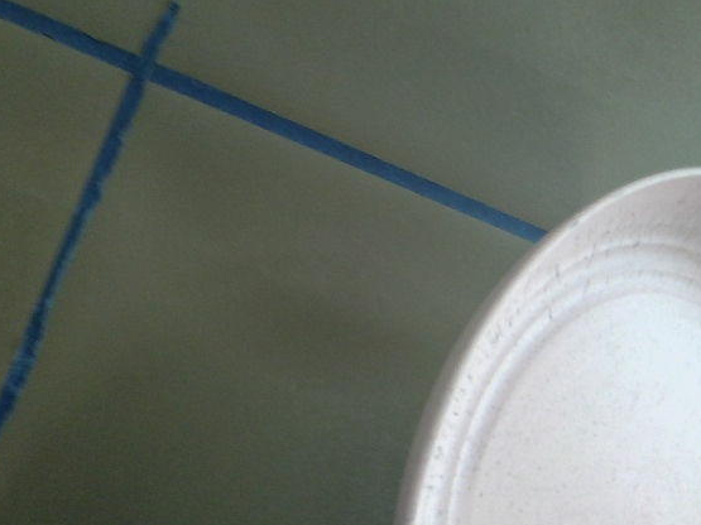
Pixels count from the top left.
How far are the point at (x=490, y=383) and the point at (x=601, y=420) from each other (cm)? Format: JSON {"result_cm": 5}
How far are the point at (x=171, y=253) and the point at (x=625, y=499) from each other (cm)? Format: JSON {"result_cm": 24}
How far are the point at (x=308, y=322) and the point at (x=59, y=307) from each other (cm)? Format: JSON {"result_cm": 13}
